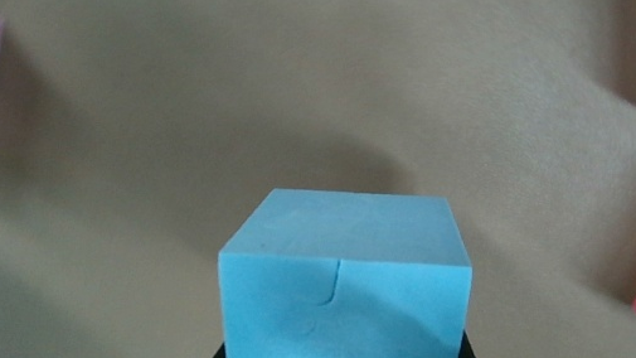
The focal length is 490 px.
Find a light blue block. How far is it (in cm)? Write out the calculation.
Position in the image: (345, 285)
Edges: (224, 325), (464, 325)
Size in pixels = 464 − 224 = 240 px
Actual size ≈ 5.6 cm
Depth = focal length × actual size / size in pixels = 490 × 5.6 / 240 = 11.4 cm
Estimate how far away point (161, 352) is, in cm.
22.7
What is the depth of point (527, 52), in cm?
19.1
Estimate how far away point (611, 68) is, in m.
0.191
